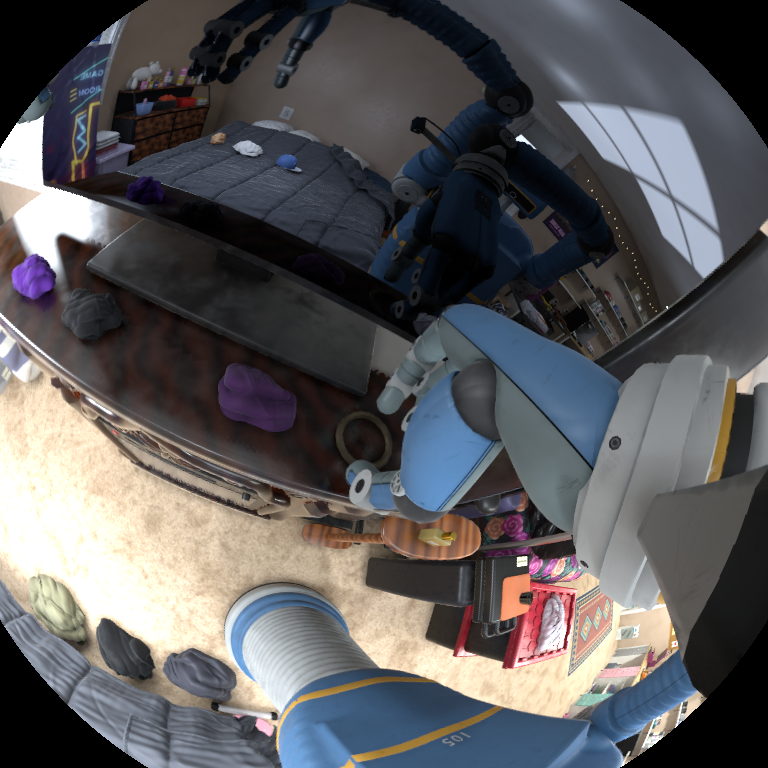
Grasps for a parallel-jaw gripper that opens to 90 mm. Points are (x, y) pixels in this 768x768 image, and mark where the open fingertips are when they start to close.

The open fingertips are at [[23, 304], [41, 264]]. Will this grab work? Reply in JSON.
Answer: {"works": true}

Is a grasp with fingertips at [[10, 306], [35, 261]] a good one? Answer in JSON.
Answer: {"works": true}

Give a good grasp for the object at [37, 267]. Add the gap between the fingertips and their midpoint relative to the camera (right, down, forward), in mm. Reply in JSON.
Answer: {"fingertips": [[11, 296], [53, 265]], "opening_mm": 71, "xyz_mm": [-415, -122, 97]}

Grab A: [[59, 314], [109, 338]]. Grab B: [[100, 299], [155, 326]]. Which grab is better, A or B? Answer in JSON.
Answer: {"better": "A", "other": "slips"}

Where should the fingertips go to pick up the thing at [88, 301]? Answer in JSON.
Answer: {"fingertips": [[70, 337], [115, 296]]}

